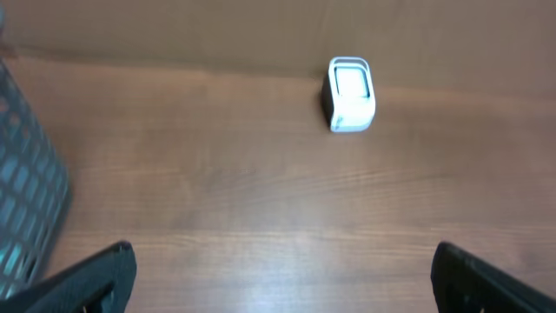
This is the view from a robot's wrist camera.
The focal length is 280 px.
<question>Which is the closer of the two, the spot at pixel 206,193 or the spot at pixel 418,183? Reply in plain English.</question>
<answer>the spot at pixel 206,193</answer>
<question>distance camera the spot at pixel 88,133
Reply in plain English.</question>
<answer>50.2 centimetres.</answer>
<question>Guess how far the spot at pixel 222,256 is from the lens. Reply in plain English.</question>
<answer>It's roughly 42.1 centimetres from the lens.</answer>
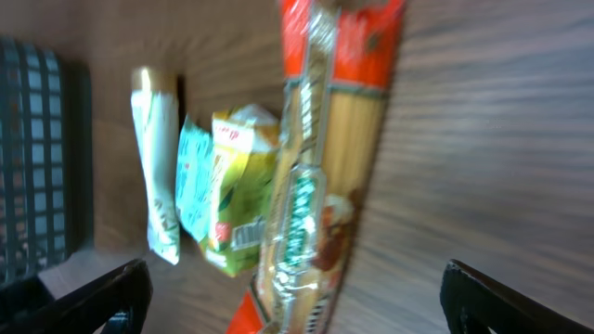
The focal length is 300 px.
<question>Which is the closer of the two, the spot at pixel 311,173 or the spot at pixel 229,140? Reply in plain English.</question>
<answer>the spot at pixel 311,173</answer>
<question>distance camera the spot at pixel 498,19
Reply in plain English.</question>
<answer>17.1 centimetres.</answer>
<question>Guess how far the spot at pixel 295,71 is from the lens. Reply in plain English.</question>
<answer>It's roughly 18.6 centimetres from the lens.</answer>
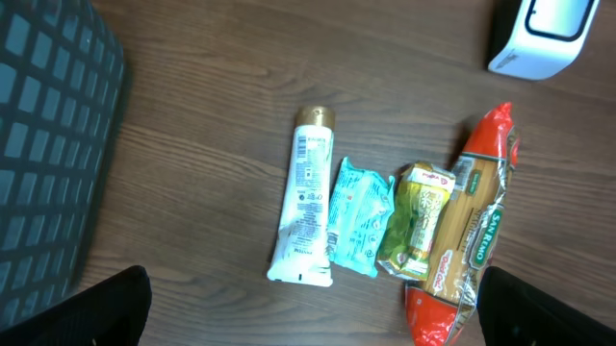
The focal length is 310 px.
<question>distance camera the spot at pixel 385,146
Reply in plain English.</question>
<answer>41.9 centimetres.</answer>
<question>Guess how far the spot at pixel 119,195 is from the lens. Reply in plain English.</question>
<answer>It's roughly 39.5 centimetres from the lens.</answer>
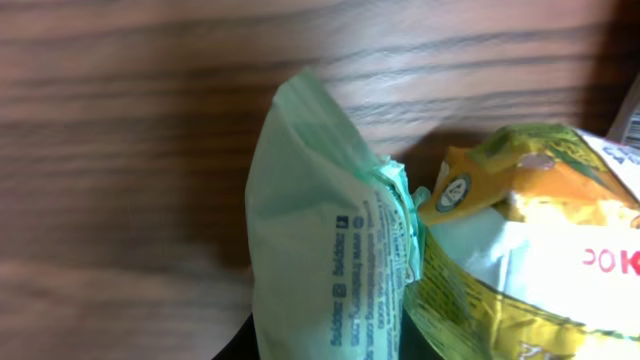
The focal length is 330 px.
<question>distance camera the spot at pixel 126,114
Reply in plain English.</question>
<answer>9.0 centimetres.</answer>
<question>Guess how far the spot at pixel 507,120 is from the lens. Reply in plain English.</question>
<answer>It's roughly 9.9 centimetres from the lens.</answer>
